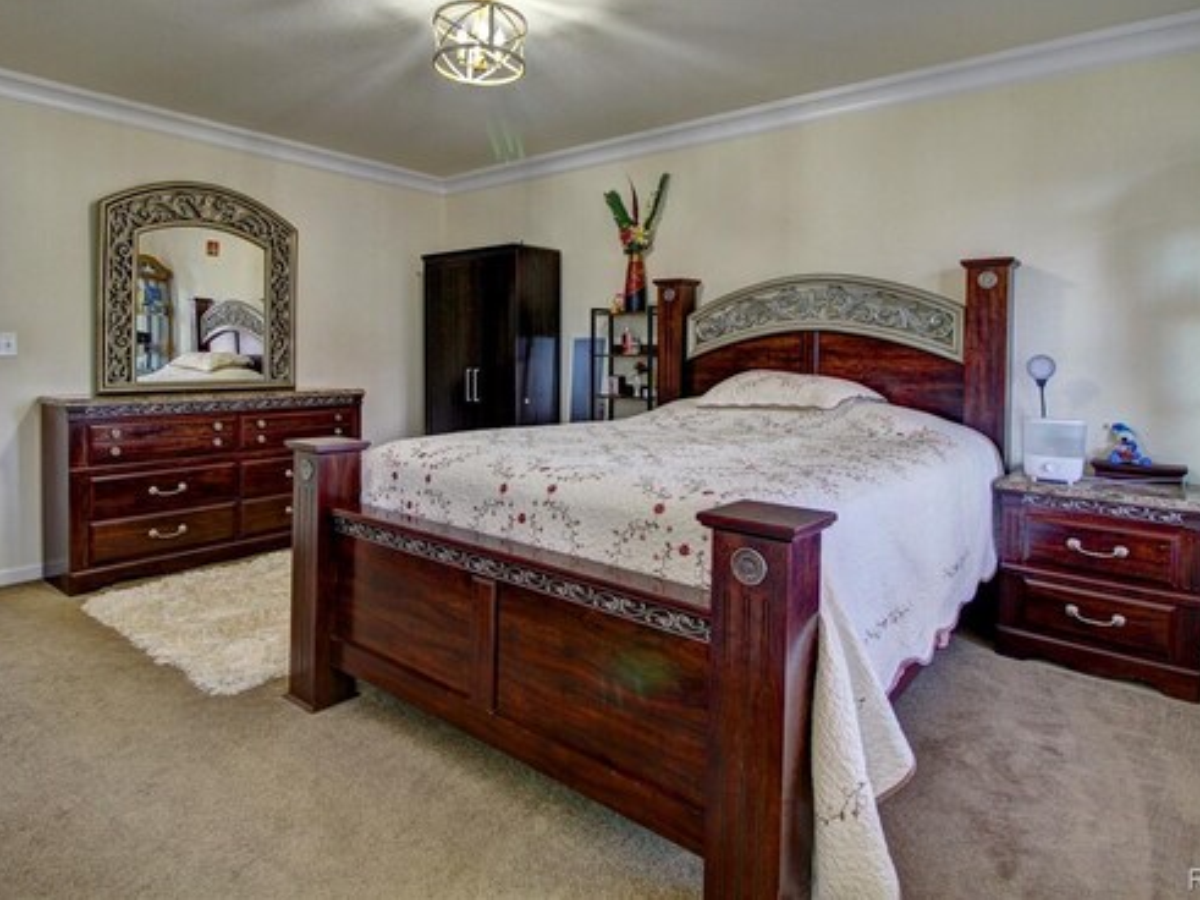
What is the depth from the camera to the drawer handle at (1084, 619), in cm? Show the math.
Edge pixels: (1063, 611), (1126, 624)
True size across the view ≈ 25.1 cm
Size in pixels = √((1126 - 1063)² + (624 - 611)²) = 64 px
Focal length ≈ 740 px
Distance from the camera = focal length × true size / size in pixels = 740 × 25.1 / 64 = 290.2 cm
